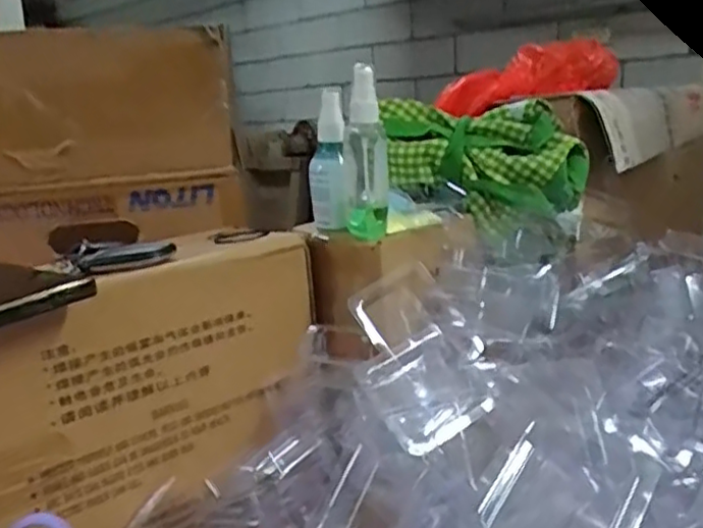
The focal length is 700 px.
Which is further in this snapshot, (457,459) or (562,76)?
(562,76)

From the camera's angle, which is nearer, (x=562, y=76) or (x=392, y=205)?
(x=392, y=205)

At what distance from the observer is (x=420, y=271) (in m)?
0.586

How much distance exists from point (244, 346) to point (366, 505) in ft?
0.523

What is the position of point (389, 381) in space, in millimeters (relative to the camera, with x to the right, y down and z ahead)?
(27, 84, 502)

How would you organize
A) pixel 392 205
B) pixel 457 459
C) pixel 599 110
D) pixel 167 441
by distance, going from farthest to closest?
pixel 599 110 > pixel 392 205 > pixel 167 441 > pixel 457 459

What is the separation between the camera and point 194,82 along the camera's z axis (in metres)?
0.755

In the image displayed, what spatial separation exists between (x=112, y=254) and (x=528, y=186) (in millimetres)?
365

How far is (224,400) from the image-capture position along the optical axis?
55.7 centimetres

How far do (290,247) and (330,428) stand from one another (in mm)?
158

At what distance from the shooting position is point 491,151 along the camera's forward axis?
0.647 meters

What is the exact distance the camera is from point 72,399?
0.477 meters

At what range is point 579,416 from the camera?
1.638ft

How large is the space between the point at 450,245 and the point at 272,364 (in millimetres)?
183

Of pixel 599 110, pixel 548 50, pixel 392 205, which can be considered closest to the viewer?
pixel 392 205

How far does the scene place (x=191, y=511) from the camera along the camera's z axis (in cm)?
55.0

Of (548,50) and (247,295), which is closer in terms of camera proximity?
(247,295)

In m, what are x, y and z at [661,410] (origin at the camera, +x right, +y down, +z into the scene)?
(0.223, 0.105, 0.505)

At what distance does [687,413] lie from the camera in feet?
1.653

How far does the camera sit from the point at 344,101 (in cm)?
59.5

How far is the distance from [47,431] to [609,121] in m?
0.588

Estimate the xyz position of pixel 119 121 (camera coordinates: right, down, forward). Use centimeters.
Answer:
(-23.1, -14.2, 70.0)

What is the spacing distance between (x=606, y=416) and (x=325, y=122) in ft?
1.056
